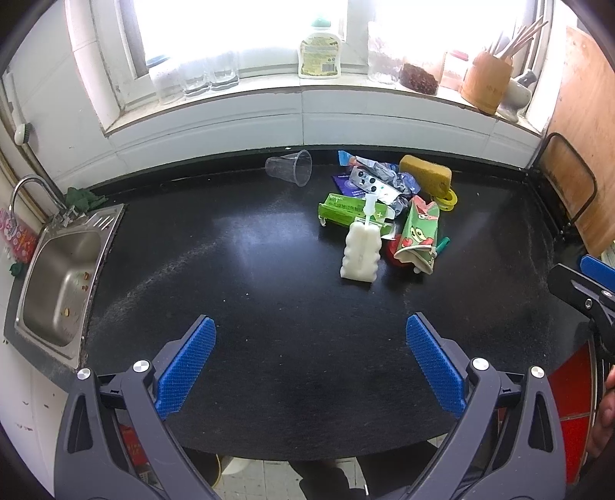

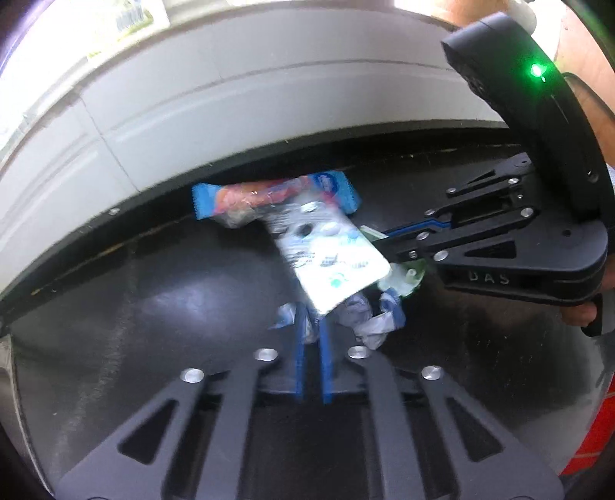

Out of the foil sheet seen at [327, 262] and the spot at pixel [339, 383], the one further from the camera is the foil sheet seen at [327, 262].
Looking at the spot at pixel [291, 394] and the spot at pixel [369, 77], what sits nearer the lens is the spot at pixel [291, 394].
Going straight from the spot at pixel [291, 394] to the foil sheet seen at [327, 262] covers 8.0 cm.
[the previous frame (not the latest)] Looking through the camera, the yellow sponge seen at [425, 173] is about 37.0 cm away.
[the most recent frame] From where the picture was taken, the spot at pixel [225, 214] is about 18.1 cm away.
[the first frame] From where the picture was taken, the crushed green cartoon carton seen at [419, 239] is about 30.3 cm away.
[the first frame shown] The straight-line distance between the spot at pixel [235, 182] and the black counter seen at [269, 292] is 25.3 cm.
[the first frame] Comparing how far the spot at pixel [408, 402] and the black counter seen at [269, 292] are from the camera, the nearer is the spot at pixel [408, 402].
